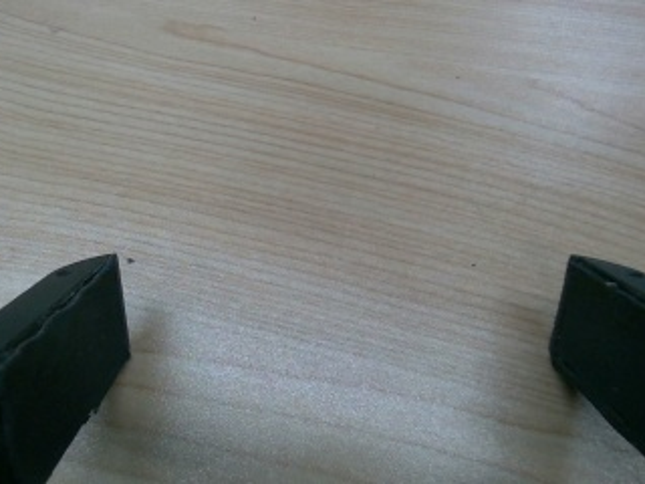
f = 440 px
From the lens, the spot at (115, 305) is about 8 centimeters away.
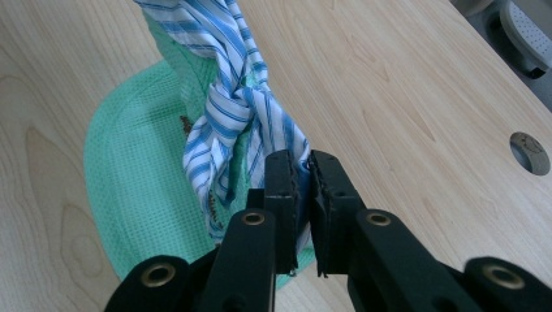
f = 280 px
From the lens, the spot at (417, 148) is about 25 centimeters away.
